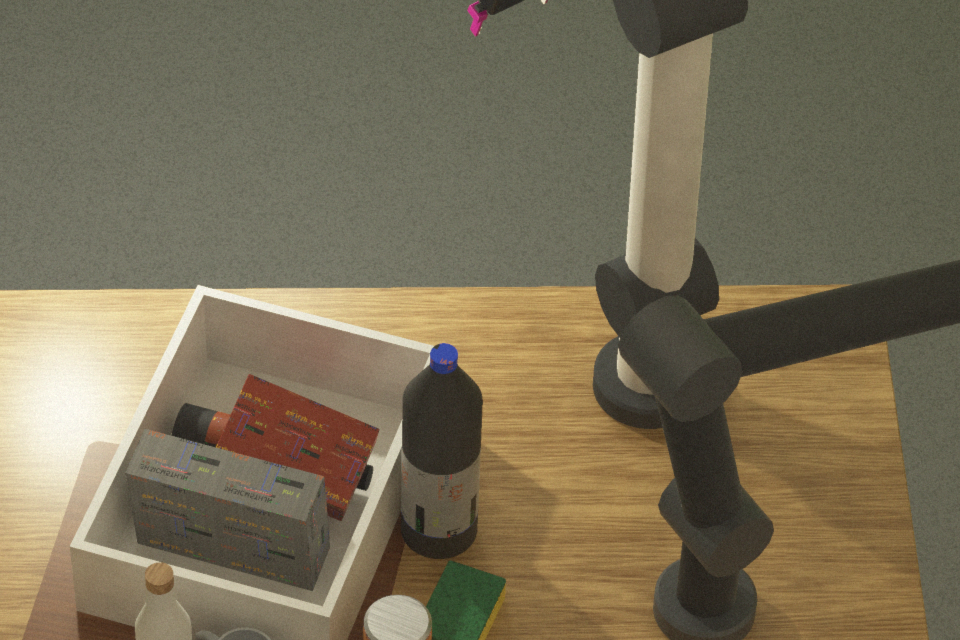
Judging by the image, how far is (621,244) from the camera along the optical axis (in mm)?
5105

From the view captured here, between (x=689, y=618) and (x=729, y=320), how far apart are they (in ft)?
1.542

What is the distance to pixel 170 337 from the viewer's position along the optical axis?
13.653 feet

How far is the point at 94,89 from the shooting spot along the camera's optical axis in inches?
207.95

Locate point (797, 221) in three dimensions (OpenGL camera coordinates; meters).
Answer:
(0.469, 0.146, -5.143)

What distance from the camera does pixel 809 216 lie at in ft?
16.898

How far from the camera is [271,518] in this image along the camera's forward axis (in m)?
3.811

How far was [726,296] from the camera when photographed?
422.7cm

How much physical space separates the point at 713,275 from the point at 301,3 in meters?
1.612

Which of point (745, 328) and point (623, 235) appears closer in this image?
point (745, 328)

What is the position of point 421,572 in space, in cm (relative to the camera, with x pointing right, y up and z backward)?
(-6.6, -28.6, -394.5)

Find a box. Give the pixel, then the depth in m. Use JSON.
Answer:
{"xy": [229, 509], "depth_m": 3.824}

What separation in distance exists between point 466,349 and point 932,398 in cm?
101.4

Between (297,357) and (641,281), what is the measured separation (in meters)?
0.431

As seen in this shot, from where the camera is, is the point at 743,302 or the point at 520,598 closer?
the point at 520,598

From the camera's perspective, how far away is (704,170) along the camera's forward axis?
5.206 metres

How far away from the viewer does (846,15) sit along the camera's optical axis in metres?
5.429

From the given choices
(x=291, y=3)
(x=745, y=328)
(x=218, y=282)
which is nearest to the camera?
(x=745, y=328)
